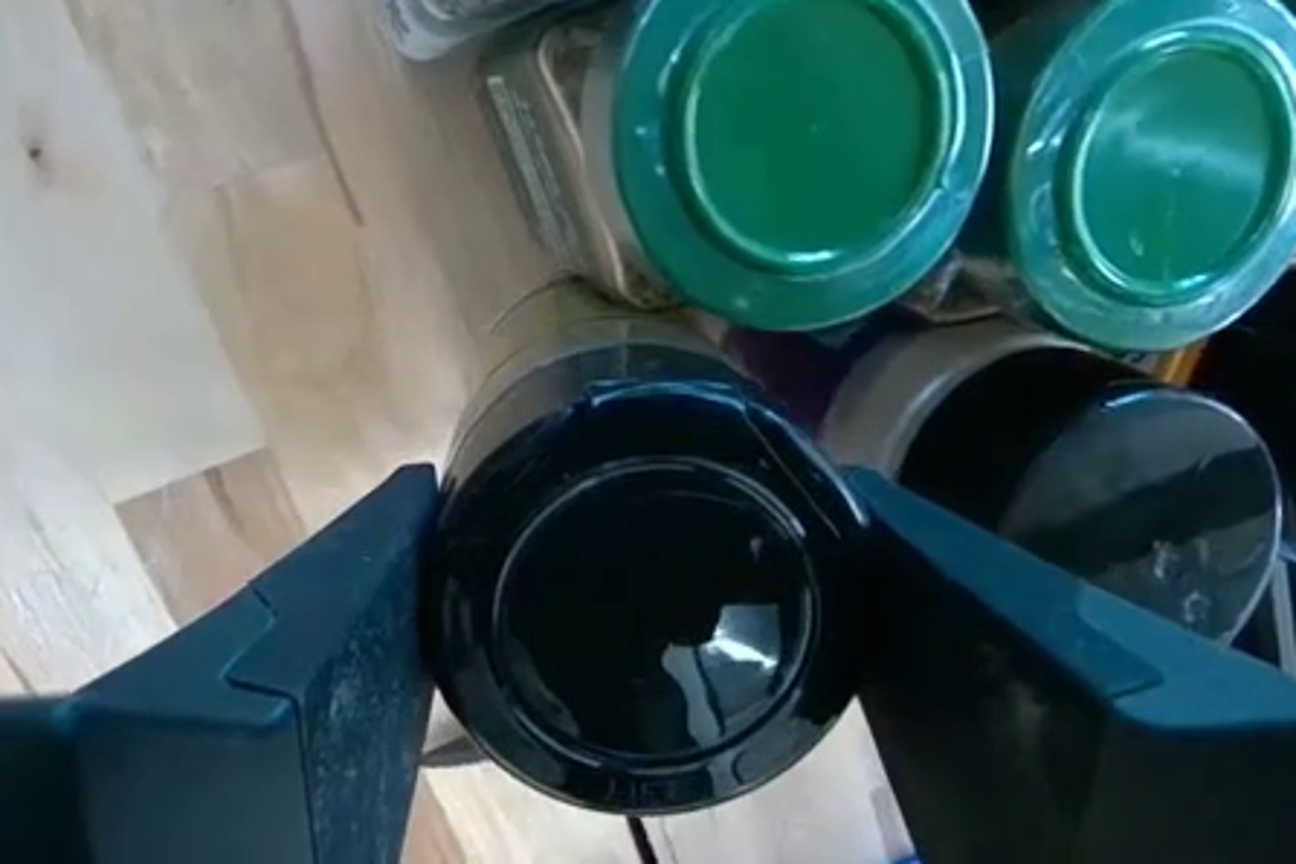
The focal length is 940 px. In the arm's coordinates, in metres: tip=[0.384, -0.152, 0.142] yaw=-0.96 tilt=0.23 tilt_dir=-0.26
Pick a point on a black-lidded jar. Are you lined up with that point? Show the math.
Black-lidded jar: at (642, 601)
Where the gripper would land: (646, 505)
Error right in the image ~ -0.006 m
Error up in the image ~ -0.001 m
Image right, in the arm's axes = (cos(yaw), sin(yaw)) = (cos(-0.96), sin(-0.96)) = (0.574, -0.819)
Image up, in the arm's axes = (-sin(yaw), cos(yaw)) = (0.819, 0.574)
Move = error right * image right + error up * image up = -0.006 * (0.574, -0.819) + (-0.001) * (0.819, 0.574) = (-0.004, 0.004) m
Goal = tip + move = (0.384, -0.152) + (-0.004, 0.004) = (0.380, -0.148) m
Length of the move = sqrt((-0.004)**2 + 0.004**2) = 0.006 m
Lined up (within 0.02 m)? 0.006 < 0.02, so yes
